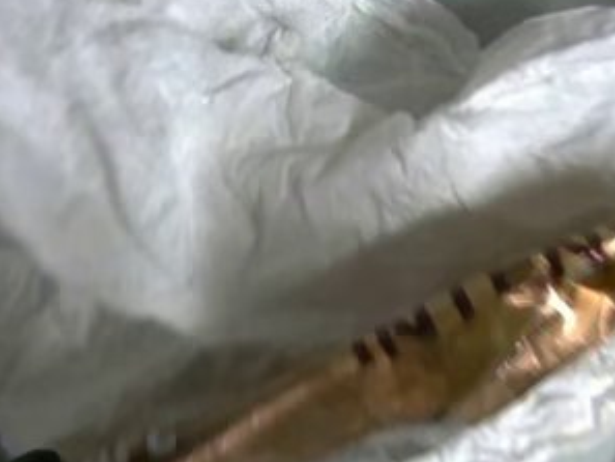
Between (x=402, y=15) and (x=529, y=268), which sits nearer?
(x=529, y=268)

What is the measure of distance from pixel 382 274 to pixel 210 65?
40 mm

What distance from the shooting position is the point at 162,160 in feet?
0.323

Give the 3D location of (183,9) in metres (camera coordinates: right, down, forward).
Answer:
(-0.018, -0.033, 0.103)

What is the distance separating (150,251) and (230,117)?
0.023m

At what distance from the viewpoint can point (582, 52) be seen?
9.1 cm

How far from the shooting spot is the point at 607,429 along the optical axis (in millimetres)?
128

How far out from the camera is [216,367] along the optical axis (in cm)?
10.1

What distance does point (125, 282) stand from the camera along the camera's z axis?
0.325 ft

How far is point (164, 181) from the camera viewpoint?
9.9 centimetres

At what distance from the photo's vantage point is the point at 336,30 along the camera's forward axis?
0.359 ft

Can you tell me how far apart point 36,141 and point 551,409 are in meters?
0.100

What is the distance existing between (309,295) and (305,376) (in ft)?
0.038

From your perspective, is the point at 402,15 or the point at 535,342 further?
the point at 402,15

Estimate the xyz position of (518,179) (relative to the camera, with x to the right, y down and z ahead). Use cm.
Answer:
(3.1, -0.7, 9.5)

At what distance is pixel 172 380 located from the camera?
0.103 meters

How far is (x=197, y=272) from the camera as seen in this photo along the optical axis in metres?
0.100

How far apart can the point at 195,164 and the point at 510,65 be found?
47mm

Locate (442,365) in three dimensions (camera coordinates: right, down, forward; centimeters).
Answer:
(1.9, 1.9, 9.1)
